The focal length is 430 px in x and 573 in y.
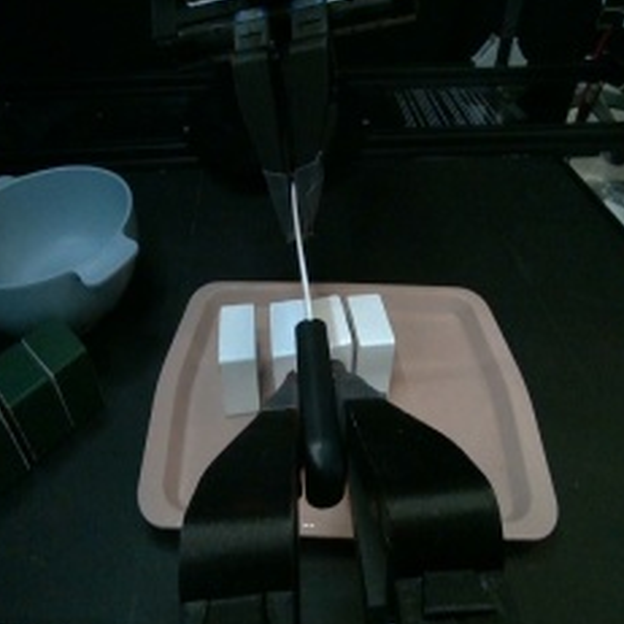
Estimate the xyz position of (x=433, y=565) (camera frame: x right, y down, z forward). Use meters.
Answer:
(0.021, 0.032, 0.071)

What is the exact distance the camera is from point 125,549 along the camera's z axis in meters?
0.191

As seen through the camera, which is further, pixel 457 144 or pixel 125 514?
pixel 457 144

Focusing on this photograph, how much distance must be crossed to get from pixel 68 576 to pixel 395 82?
1.896ft

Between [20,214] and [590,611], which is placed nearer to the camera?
[590,611]

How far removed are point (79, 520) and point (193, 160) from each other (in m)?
0.312

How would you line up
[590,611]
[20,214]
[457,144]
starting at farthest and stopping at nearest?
[457,144]
[20,214]
[590,611]

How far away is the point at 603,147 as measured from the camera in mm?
473

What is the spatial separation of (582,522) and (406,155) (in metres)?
0.325

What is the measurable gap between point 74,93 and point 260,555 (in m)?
0.654

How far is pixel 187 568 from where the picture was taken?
0.228 ft

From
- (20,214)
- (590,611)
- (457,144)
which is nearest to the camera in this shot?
(590,611)

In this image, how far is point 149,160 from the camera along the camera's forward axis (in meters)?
0.453

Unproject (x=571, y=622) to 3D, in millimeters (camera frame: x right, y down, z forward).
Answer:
(113, 101, 181)

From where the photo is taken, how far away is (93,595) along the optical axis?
0.586 ft

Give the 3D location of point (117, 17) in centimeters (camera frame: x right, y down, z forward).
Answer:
(-28.1, -32.0, 61.3)

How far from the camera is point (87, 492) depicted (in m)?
0.209

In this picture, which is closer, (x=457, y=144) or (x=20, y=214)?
(x=20, y=214)

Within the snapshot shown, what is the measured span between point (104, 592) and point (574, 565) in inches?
8.42

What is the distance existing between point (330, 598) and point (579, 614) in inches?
4.30

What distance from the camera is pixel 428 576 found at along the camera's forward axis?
0.071 m

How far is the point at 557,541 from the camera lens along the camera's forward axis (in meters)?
0.203

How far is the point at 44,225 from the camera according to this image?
324 millimetres
